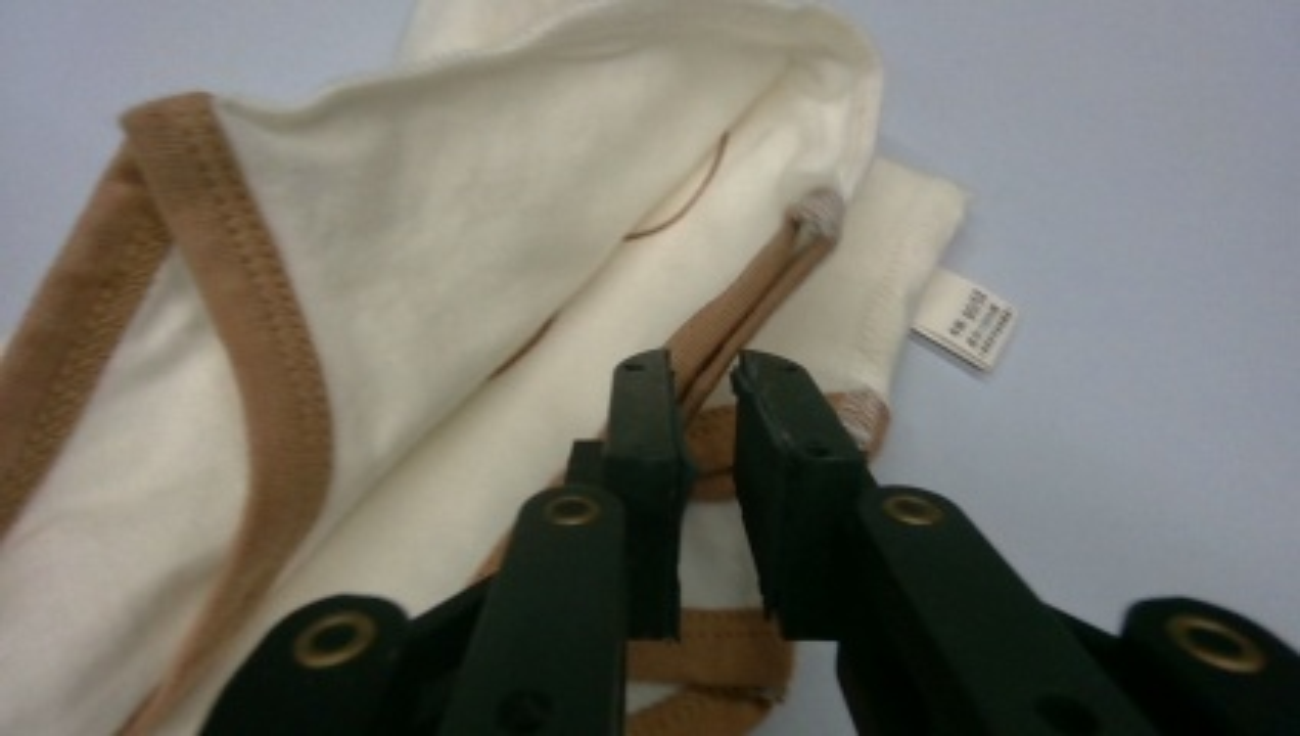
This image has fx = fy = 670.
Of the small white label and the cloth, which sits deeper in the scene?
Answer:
small white label
